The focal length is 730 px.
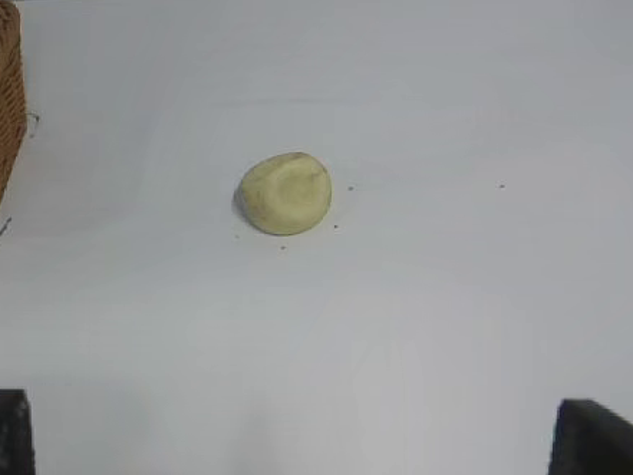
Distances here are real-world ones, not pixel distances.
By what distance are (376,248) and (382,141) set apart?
106mm

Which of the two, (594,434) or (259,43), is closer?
(594,434)

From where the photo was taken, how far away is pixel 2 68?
0.500 meters

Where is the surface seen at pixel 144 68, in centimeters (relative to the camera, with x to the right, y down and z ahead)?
(-14.8, -14.5, 63.2)

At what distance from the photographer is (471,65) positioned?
602 millimetres

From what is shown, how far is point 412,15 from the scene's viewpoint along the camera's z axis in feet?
2.171

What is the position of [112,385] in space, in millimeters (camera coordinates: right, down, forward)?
(-116, 84, 415)

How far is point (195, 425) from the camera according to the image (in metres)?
0.395

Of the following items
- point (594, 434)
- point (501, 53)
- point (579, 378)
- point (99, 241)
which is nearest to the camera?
point (594, 434)

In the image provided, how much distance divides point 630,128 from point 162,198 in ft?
1.102

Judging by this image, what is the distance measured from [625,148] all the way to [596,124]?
31mm

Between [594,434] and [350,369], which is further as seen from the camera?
[350,369]

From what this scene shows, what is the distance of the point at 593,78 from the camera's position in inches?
22.85

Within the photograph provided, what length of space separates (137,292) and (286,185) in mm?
116

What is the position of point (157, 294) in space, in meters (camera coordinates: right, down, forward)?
(-0.100, 0.036, 0.459)

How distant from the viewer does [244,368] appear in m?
0.418

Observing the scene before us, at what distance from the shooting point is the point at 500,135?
0.541 m

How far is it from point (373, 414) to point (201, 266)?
152mm

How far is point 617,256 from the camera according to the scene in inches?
18.04

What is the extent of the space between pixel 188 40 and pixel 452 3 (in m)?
0.238

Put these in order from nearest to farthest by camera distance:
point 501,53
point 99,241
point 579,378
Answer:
1. point 579,378
2. point 99,241
3. point 501,53

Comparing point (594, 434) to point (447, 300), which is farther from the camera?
point (447, 300)

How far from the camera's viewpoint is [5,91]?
0.513 meters
